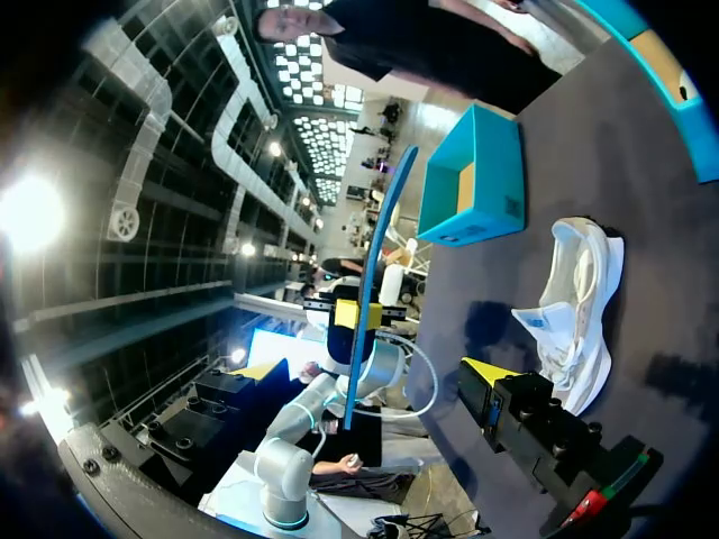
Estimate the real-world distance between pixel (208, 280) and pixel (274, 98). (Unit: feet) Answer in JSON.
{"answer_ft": 19.2}
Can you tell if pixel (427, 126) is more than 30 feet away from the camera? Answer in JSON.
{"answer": false}
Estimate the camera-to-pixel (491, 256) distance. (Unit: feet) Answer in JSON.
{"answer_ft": 1.8}
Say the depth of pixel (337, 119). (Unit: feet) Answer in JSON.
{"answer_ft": 20.9}
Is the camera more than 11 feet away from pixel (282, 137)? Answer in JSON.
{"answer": true}
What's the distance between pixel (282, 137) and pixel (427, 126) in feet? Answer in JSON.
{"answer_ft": 16.8}
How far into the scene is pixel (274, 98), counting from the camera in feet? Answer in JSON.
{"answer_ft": 17.3}
